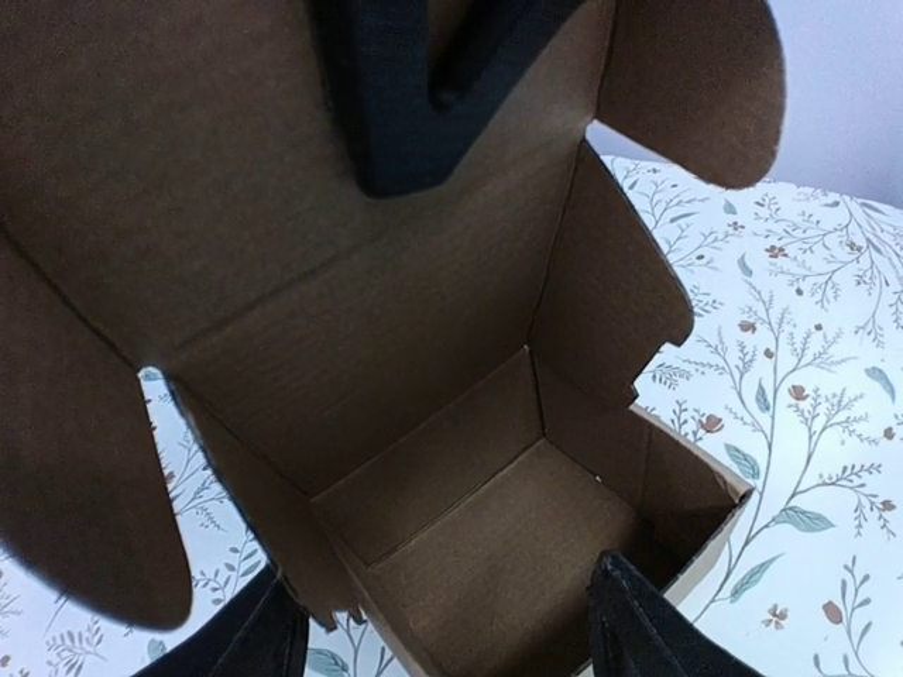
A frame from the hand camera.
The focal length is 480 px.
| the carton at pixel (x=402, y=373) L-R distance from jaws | 12 mm to the left. |
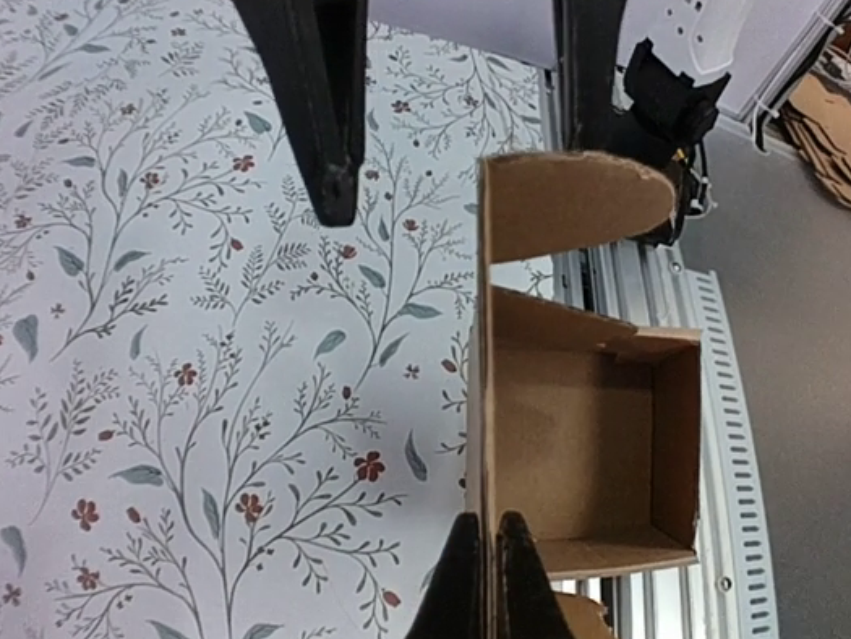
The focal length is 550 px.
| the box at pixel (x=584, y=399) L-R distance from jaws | 46 mm to the right. |
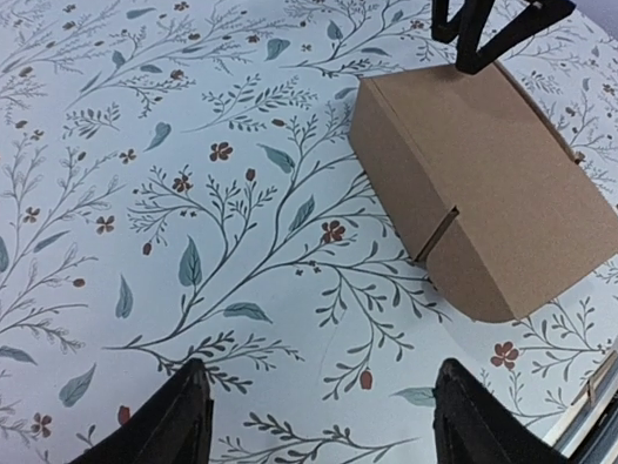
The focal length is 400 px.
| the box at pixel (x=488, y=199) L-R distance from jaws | 85 mm to the right. |
